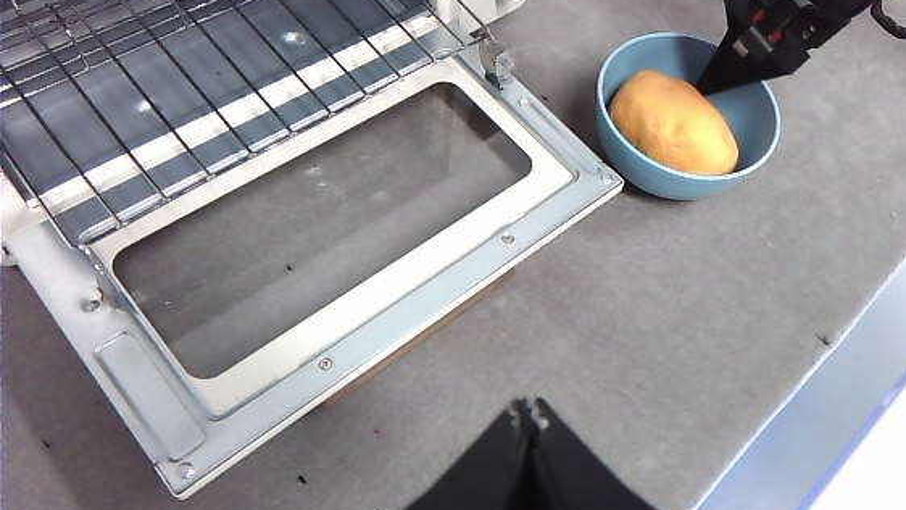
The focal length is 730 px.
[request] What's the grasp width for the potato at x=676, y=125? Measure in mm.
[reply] about 50 mm
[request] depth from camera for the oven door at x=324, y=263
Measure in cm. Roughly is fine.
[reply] about 44 cm
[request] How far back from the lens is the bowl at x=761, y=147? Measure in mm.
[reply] about 466 mm
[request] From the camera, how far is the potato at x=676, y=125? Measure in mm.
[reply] about 455 mm
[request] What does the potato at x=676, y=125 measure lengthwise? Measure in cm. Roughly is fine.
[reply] about 9 cm
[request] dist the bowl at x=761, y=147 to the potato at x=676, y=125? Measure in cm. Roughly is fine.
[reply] about 6 cm
